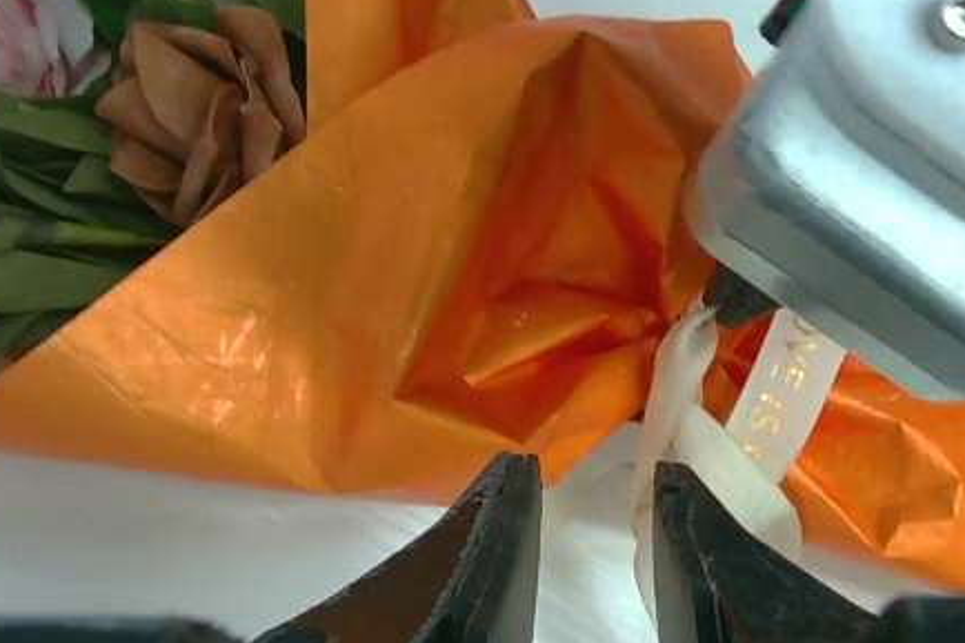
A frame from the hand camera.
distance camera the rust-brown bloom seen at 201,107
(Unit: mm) 182 millimetres
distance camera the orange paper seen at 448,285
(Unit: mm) 196 millimetres
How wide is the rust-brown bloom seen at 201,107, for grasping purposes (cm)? 4.0 centimetres
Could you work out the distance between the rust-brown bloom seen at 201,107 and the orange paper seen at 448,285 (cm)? 6.3 centimetres
